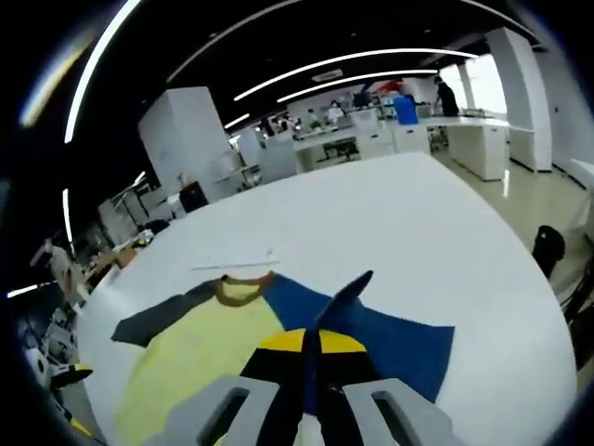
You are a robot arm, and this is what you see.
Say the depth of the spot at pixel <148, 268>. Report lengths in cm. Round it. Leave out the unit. 64
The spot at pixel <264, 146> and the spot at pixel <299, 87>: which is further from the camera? spot at pixel <299, 87>
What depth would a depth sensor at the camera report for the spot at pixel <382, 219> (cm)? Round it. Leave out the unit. 39
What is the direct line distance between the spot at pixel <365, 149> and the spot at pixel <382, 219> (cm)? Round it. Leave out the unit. 181
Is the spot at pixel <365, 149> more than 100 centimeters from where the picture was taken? Yes
